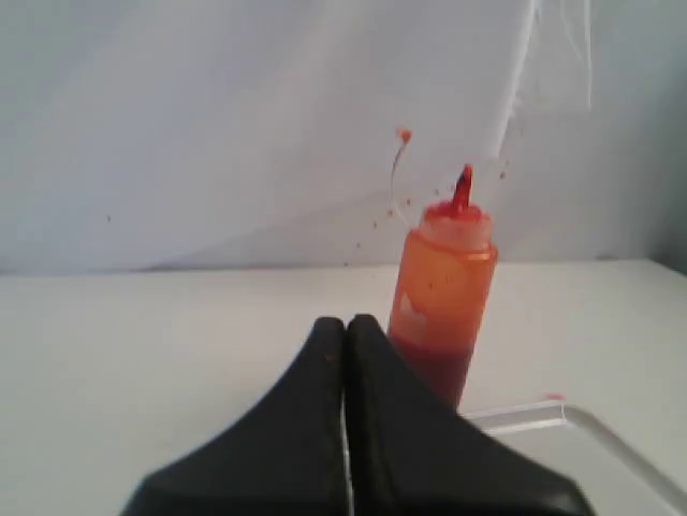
I'd like the distance from the camera to pixel (469, 39).
A: 612 mm
B: 1231 mm
=> A
Is pixel (266, 125) at less than 760 mm from the camera?
A: Yes
B: No
=> A
Taking depth into account, what's the distance between pixel (469, 39) and pixel (266, 125)?
A: 495 mm
B: 1853 mm
C: 957 mm
D: 256 mm
=> D
Estimate how far from the lens pixel (655, 58) is.
A: 140 mm
B: 419 mm
C: 242 mm
D: 726 mm
=> D
Tell me which of pixel (480, 468) and pixel (313, 71) sits nearer to the lens.
A: pixel (313, 71)
B: pixel (480, 468)
=> B
